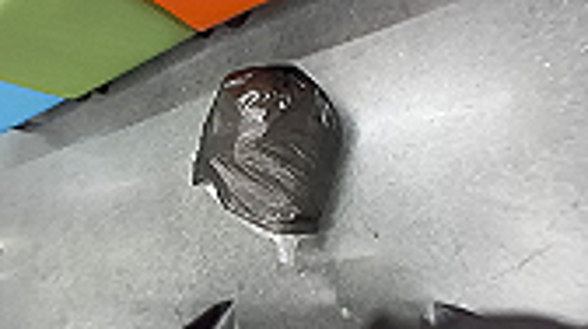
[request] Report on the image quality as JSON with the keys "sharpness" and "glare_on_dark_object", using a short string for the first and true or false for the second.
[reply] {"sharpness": "soft and low-resolution", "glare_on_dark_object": true}
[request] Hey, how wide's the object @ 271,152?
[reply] About 27.2 centimetres
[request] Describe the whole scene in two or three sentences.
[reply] A dark, shiny, wrinkled object that looks wrapped in plastic lies on a grey surface, with a small pale piece sticking out at its lower end. Green, orange and blue panels or blocks are partly visible in the upper left. Dark tips, probably part of the gripper, show at the bottom edge.
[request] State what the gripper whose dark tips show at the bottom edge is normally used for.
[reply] Grasping and picking up objects
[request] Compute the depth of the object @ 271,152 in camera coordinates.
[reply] About 58.4 centimetres
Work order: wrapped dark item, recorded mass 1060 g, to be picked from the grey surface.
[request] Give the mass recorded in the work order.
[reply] 1060 g
